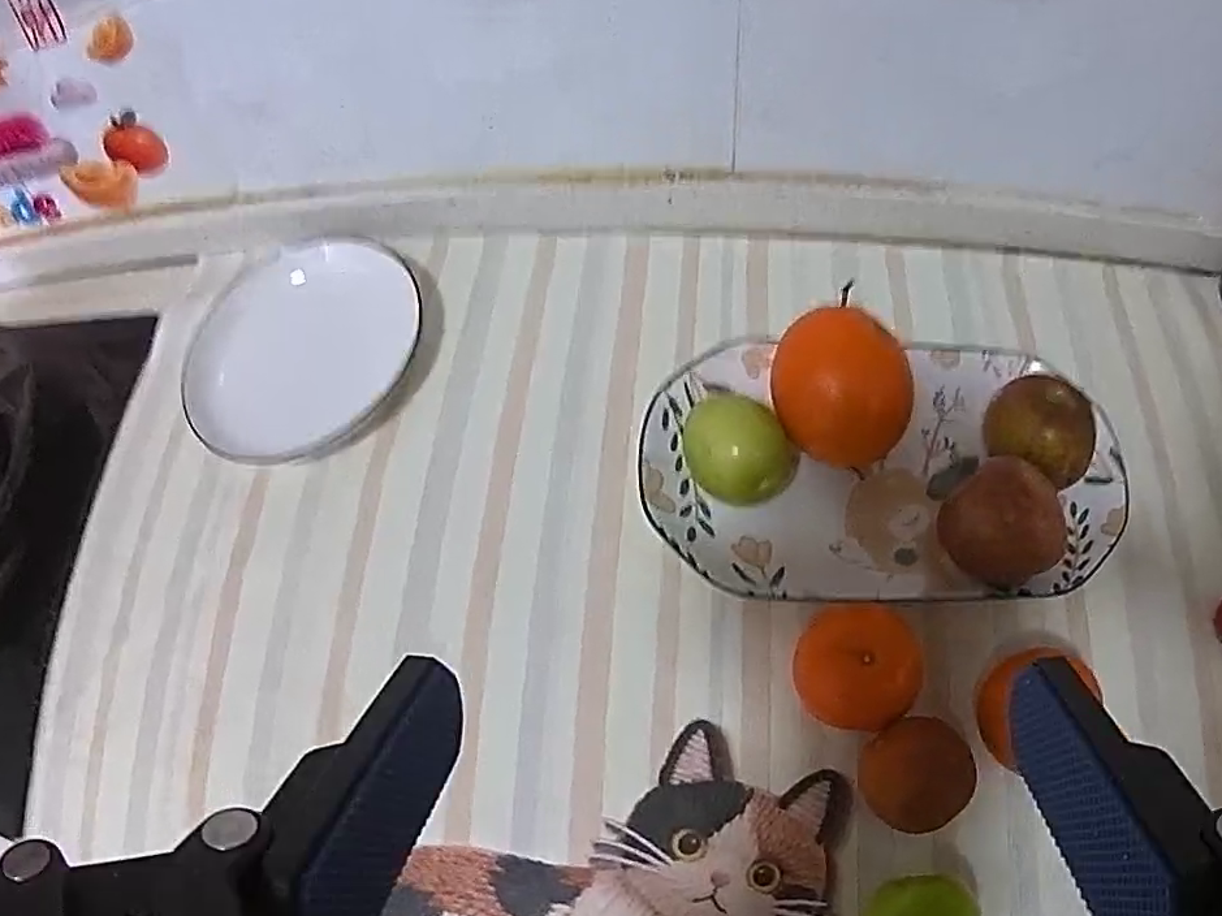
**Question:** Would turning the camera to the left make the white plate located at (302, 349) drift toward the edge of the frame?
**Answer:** No

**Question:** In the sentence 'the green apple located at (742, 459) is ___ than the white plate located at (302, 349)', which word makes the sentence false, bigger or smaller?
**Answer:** Bigger

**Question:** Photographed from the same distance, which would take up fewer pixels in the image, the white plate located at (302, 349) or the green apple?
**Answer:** The green apple

